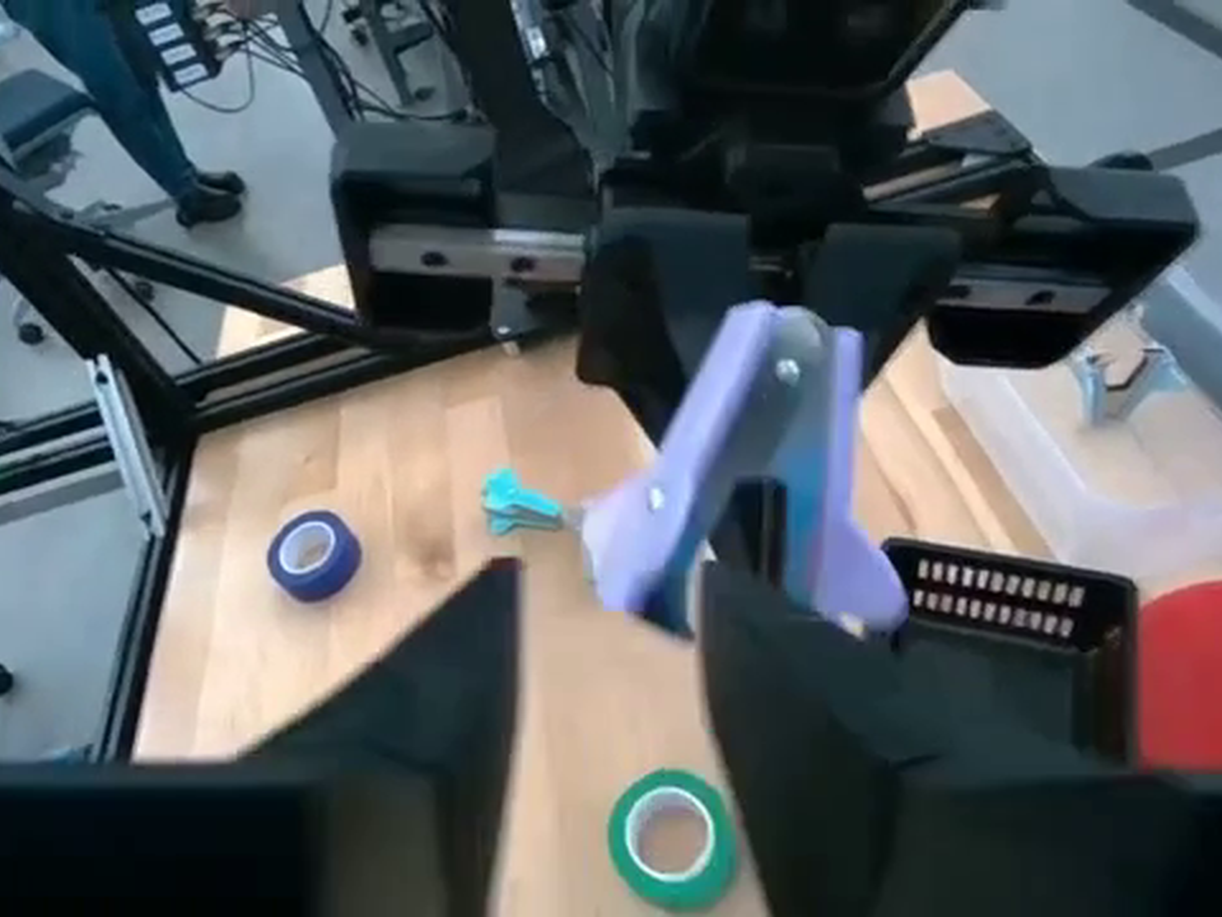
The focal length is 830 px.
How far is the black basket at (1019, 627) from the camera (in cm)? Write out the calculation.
True size ≈ 7.8 cm
Edge pixels: (997, 703), (1024, 558)
Size in the image = √((1024 − 997)² + (703 − 558)²) = 147 px
Distance from the camera = focal length × true size ÷ size in the image = 830 × 7.8 ÷ 147 = 44.0 cm
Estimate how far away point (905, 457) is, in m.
0.524
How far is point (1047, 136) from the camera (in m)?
1.948
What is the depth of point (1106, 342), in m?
0.508
